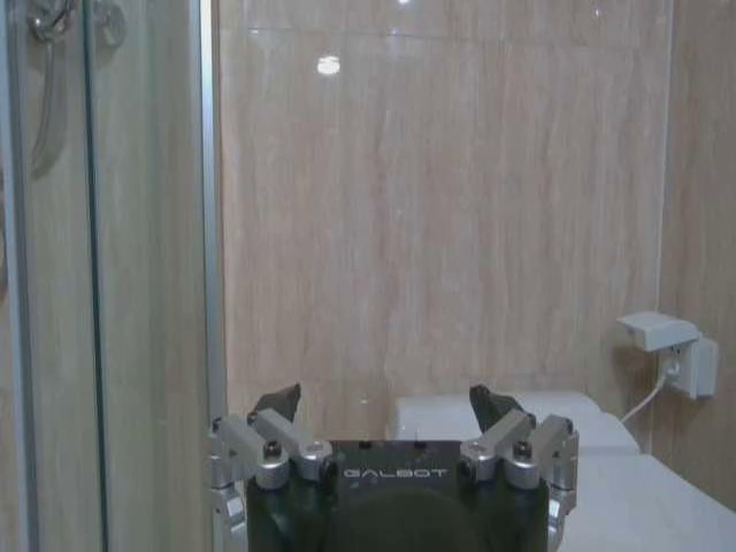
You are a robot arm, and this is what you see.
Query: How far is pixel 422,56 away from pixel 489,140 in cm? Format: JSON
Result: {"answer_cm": 21.6}
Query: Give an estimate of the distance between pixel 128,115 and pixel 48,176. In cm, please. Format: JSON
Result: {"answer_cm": 21.9}
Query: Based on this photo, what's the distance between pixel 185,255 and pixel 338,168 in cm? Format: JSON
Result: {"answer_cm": 36.3}
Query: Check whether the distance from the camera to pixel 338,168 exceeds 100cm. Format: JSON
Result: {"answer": false}
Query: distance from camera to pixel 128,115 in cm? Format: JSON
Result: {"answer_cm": 78.9}
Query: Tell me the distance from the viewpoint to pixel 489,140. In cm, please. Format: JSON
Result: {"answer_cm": 88.1}
